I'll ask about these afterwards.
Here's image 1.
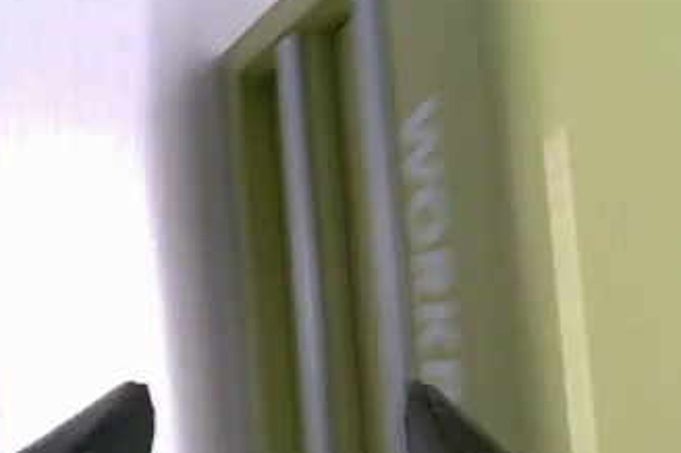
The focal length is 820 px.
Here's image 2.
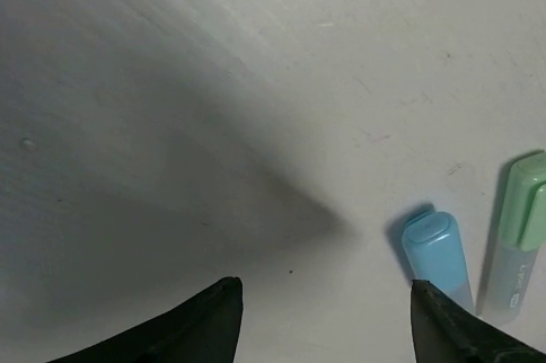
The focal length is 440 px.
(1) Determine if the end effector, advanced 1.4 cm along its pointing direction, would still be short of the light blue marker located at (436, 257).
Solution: yes
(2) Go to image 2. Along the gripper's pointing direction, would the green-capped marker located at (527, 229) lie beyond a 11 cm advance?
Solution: no
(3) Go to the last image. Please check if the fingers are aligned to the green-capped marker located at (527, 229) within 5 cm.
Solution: no
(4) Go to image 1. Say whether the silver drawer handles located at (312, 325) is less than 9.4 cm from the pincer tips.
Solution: no
